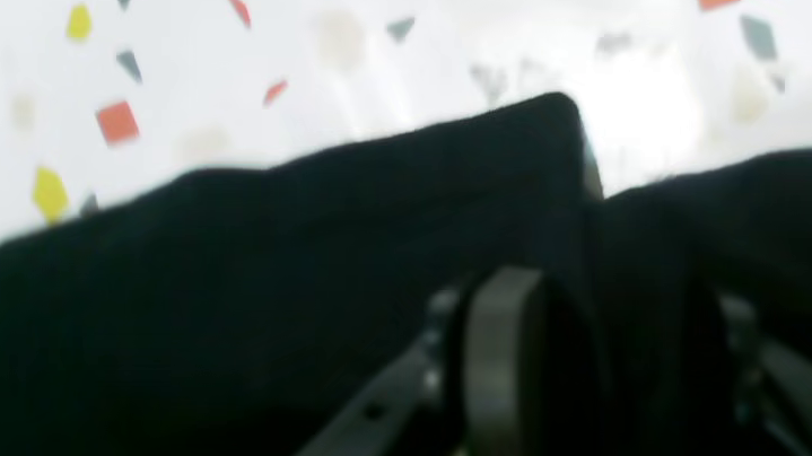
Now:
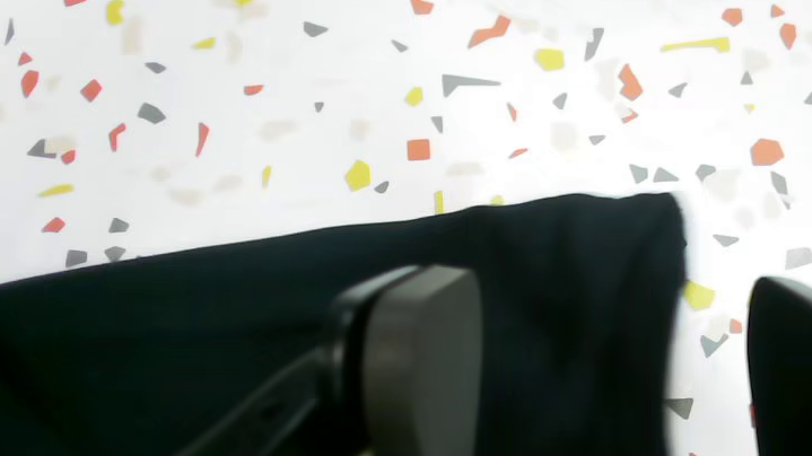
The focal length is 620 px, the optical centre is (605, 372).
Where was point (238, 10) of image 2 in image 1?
out of view
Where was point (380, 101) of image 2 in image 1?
[36, 40]
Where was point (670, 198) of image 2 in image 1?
[561, 115]
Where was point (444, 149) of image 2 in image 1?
[162, 108]
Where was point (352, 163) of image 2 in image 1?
[39, 168]
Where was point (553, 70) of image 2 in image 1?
out of view
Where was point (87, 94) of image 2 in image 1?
out of view
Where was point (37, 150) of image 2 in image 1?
out of view
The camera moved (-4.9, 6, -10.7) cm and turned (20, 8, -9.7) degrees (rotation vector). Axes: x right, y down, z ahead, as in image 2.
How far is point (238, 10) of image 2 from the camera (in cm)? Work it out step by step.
Same point in image 1: out of view, so can't triangulate
Estimated depth: about 25.3 cm
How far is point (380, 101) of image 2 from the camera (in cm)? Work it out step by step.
Same point in image 1: (36, 40)
Lens distortion: too large to triangulate
Estimated depth: about 24.9 cm
